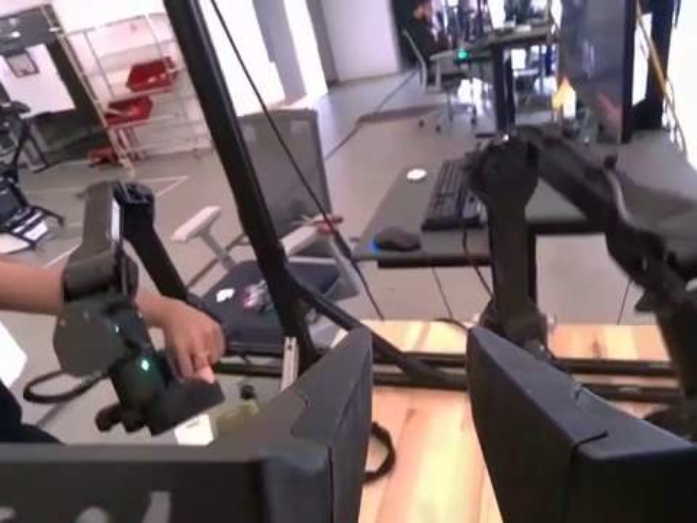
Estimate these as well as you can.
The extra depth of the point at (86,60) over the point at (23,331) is 2.29 m.
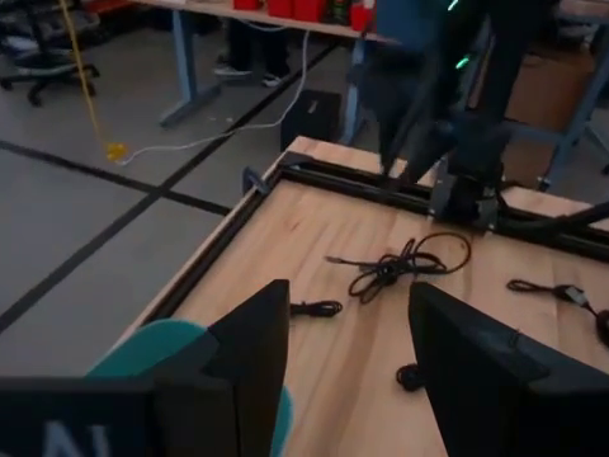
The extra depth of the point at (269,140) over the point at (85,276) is 1.03 m.
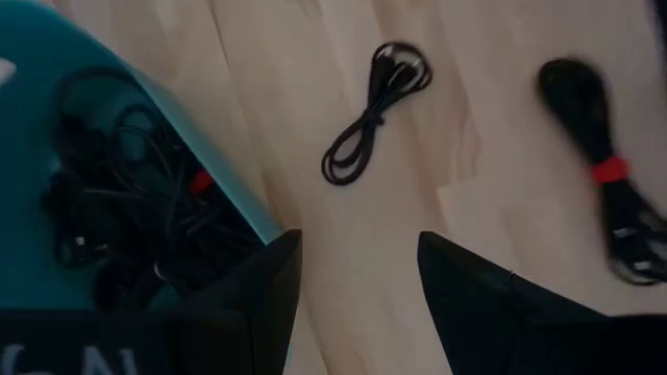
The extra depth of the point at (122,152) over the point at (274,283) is 0.21 m.
